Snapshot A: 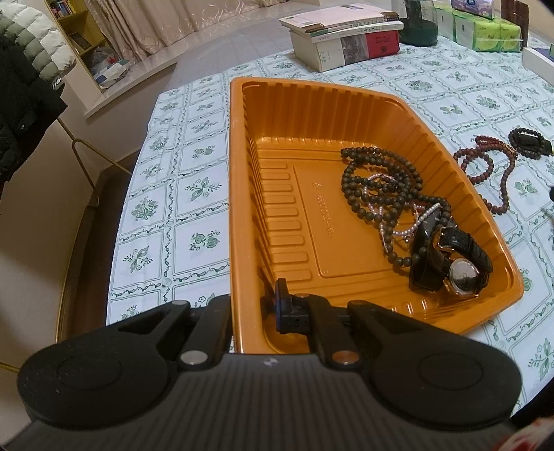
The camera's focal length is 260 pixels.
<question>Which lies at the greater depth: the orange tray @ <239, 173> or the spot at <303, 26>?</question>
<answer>the spot at <303, 26></answer>
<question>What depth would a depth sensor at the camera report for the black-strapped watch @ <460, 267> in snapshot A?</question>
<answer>163 mm</answer>
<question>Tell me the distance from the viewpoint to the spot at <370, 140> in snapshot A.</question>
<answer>295 mm</answer>
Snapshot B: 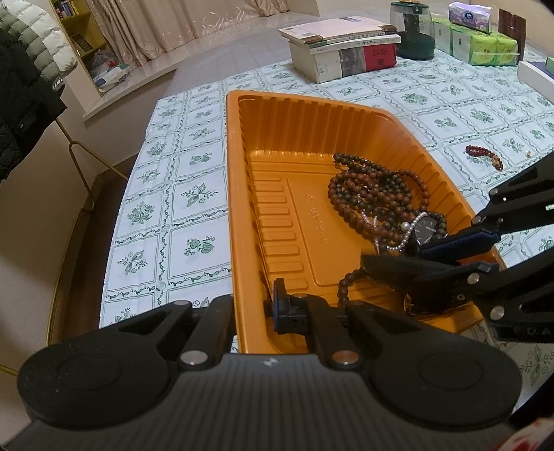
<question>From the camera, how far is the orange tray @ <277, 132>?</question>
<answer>277 mm</answer>
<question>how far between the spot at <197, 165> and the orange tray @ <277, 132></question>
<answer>168 mm</answer>
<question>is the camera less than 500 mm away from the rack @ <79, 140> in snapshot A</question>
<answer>no</answer>
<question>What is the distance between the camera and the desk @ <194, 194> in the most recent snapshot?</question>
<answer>347 mm</answer>
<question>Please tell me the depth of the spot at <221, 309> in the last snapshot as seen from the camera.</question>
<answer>91 mm</answer>
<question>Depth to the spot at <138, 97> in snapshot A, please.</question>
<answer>1176 mm</answer>
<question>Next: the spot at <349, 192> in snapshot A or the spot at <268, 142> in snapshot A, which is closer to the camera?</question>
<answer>the spot at <349, 192> in snapshot A</answer>
